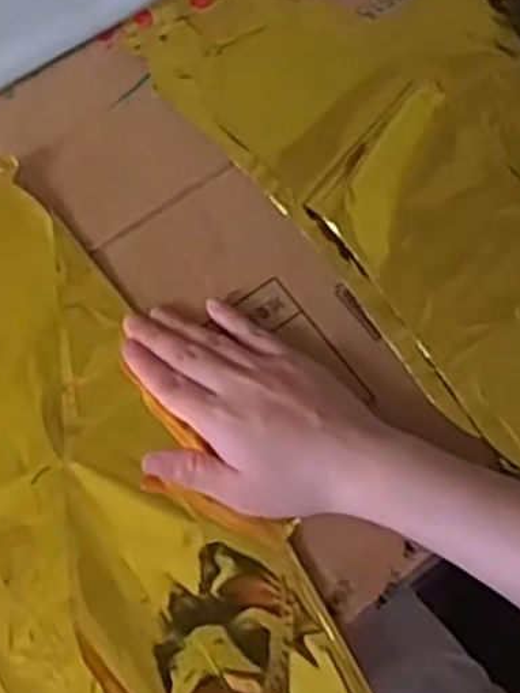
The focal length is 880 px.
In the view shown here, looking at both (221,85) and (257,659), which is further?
(221,85)

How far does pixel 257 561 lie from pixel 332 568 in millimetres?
40

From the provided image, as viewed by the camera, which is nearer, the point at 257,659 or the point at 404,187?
the point at 257,659

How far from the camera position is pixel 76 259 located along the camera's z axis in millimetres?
502

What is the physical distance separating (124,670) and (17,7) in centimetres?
42.1

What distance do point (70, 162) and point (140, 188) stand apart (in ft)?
0.158

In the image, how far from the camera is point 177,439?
0.476m

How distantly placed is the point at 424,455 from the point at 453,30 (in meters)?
0.298

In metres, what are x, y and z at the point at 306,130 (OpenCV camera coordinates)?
(0.029, -0.132, 0.535)

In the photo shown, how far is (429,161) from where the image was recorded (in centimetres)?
52.8

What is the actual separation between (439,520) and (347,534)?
5.3cm

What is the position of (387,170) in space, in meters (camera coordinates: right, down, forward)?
(0.075, -0.104, 0.524)

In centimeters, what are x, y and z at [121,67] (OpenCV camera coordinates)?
(-8.9, -18.0, 55.5)

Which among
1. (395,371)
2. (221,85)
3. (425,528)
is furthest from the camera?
(221,85)

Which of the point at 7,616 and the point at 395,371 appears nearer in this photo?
the point at 7,616

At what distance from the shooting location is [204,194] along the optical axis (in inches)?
20.37

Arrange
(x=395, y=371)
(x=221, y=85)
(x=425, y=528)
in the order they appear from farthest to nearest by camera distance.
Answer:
1. (x=221, y=85)
2. (x=395, y=371)
3. (x=425, y=528)

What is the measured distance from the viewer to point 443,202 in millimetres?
522

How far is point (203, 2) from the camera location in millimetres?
577

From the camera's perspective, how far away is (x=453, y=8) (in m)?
0.587

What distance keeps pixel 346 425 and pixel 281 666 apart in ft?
0.399

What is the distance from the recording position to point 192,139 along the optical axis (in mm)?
532

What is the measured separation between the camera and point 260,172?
1.735 ft
